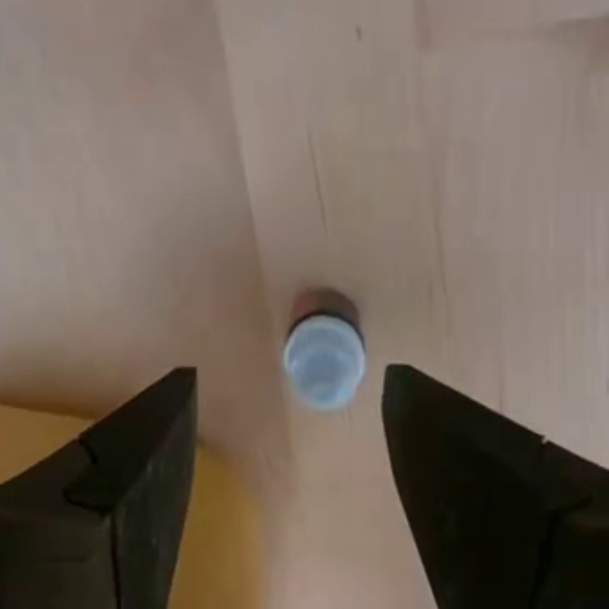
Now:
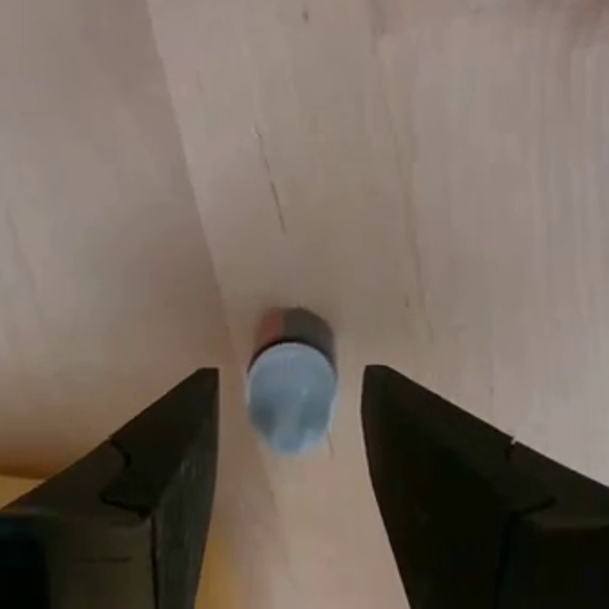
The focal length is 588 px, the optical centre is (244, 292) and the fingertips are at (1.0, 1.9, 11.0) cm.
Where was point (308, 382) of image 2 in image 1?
[339, 349]
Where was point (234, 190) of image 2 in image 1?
[282, 181]
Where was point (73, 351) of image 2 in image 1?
[122, 313]
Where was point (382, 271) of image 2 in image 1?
[409, 262]
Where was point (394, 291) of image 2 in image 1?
[419, 281]
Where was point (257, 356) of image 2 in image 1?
[295, 326]
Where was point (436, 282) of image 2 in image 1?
[457, 276]
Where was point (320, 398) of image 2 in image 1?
[350, 364]
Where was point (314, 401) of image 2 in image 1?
[345, 365]
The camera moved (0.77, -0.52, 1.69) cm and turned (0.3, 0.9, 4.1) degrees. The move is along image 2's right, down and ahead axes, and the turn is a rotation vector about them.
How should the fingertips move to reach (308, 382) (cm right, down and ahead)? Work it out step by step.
In image 1: (339, 349)
Lens distortion: small
Without the rotation = (339, 349) rotated by (-0.3, -0.9, -4.1) degrees = (334, 345)
Parallax in y = 345 - 382 = -37 px
Pixels from centre = 345 - 292 = 53 px
Depth = (focal length * move down - pixels from centre * move ahead) / parallax = (588 * (-0.52) - 53 * 1.69) / (-37) = (-305.76 - 89.57) / (-37) = -395.33 / (-37) = 10.7 cm
Right of the camera = (x - centre x) * depth / focal length = (308 - 244) * 10.7 / 588 = 1.2 cm
Down from the camera = (y - centre y) * depth / focal length = (382 - 292) * 10.7 / 588 = 1.6 cm
From the fingertips = (right, down, depth) - fingertips = (1.2, 1.6, 10.7) - (1.0, 1.9, 11.0) = (0.2, -0.3, -0.3) cm
Between the fingers? yes
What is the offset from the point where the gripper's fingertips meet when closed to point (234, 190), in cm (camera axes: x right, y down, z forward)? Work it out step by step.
In image 1: (282, 181)
Lens distortion: small
Without the rotation = (282, 181) rotated by (-0.3, -0.9, -4.1) degrees = (265, 182)
Parallax in x = 265 - 234 = 31 px
Pixels from centre = 265 - 244 = 21 px
Depth = (focal length * move right - pixels from centre * move ahead) / parallax = (588 * 0.77 - 21 * 1.69) / 31 = (452.76 - 35.49) / 31 = 417.27 / 31 = 13.5 cm
Right of the camera = (x - centre x) * depth / focal length = (234 - 244) * 13.5 / 588 = -0.2 cm
Down from the camera = (y - centre y) * depth / focal length = (190 - 292) * 13.5 / 588 = -2.3 cm
From the fingertips = (right, down, depth) - fingertips = (-0.2, -2.3, 13.5) - (1.0, 1.9, 11.0) = (-1.2, -4.2, 2.5) cm
Between the fingers? no
